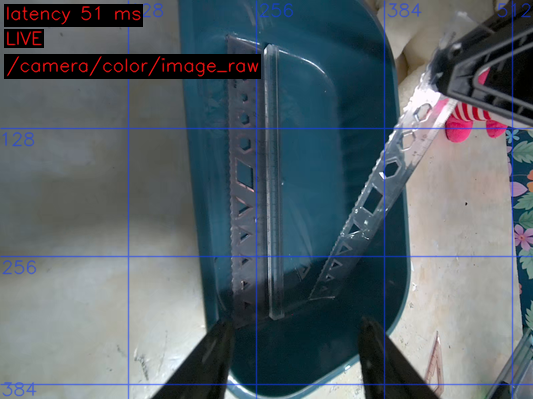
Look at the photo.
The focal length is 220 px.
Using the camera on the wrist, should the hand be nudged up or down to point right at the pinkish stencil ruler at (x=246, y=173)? Up from the camera's view.
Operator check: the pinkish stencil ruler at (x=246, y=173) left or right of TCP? My answer: left.
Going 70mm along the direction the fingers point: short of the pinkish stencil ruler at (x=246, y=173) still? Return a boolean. True
